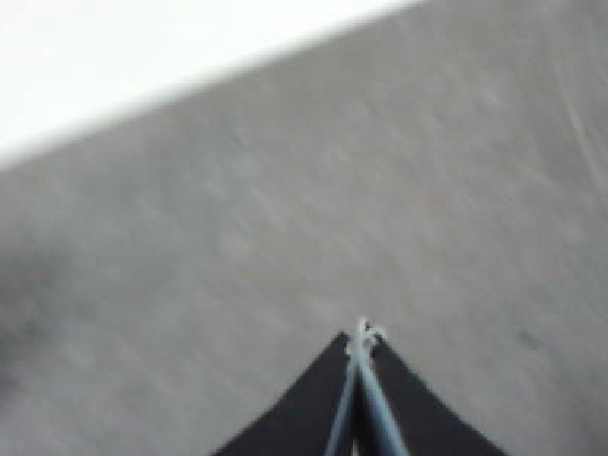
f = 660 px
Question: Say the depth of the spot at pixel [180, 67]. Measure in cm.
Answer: 75.6

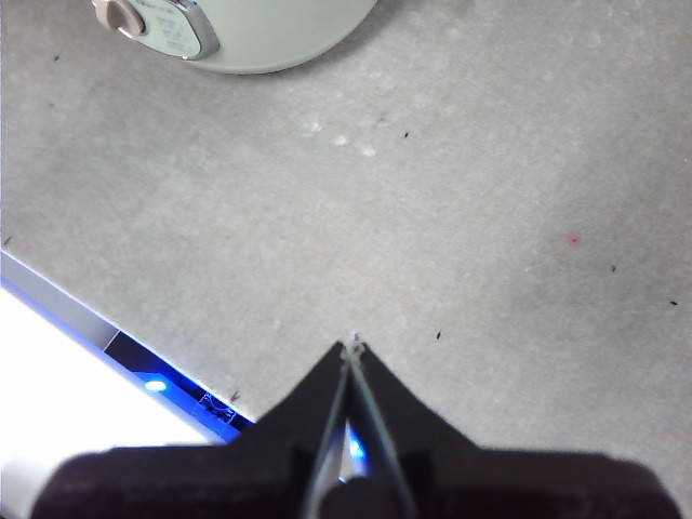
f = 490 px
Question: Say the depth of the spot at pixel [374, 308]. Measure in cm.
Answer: 38.4

